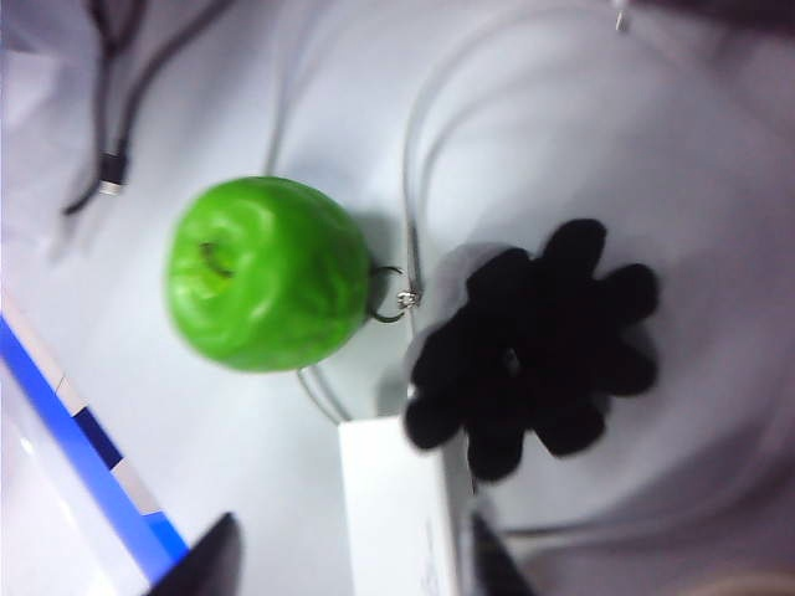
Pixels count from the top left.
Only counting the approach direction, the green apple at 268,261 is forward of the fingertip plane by 11.0 cm.
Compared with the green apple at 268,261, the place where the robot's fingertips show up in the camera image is lower.
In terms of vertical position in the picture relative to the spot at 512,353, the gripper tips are further down.
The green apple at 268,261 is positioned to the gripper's left.
